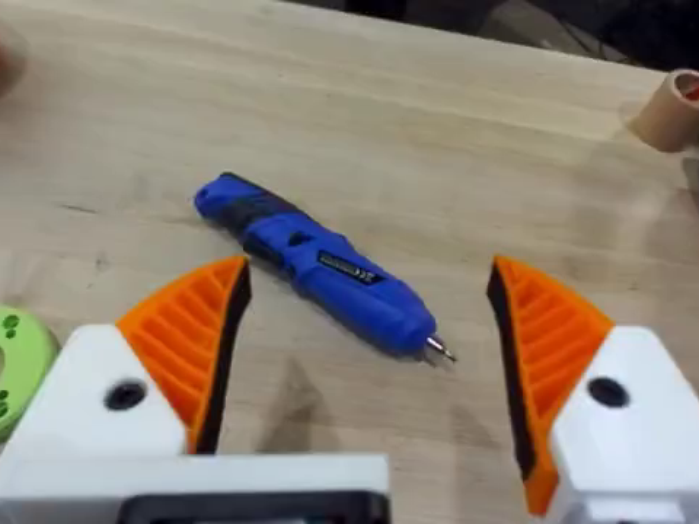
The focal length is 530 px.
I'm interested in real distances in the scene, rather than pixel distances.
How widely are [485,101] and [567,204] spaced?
0.296 ft

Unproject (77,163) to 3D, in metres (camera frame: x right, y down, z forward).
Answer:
(-0.148, -0.054, 0.290)

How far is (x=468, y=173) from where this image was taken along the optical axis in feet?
1.075

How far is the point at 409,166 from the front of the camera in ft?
1.064

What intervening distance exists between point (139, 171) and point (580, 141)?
0.913 feet

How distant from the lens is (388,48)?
36.4cm

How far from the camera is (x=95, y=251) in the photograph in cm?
26.9

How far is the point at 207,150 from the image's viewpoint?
1.006 feet

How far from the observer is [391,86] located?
350mm

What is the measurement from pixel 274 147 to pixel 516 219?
150mm

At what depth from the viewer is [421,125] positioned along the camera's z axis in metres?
0.340

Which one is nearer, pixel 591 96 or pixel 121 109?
pixel 121 109

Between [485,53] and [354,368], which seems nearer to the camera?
[354,368]

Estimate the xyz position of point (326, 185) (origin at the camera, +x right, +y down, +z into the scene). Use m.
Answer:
(-0.013, -0.044, 0.309)

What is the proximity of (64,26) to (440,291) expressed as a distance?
10.64 inches

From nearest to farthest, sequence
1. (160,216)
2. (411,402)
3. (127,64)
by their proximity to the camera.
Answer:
(411,402)
(160,216)
(127,64)

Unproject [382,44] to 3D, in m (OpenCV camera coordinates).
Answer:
(0.023, -0.150, 0.364)

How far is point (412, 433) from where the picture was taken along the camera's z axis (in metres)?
0.242

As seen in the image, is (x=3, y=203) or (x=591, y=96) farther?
(x=591, y=96)

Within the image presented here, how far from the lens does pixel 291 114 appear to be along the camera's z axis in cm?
32.8

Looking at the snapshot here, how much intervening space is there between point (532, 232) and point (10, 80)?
0.311 meters

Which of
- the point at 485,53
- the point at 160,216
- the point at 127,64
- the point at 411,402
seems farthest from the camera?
the point at 485,53

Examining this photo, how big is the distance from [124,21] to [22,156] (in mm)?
107
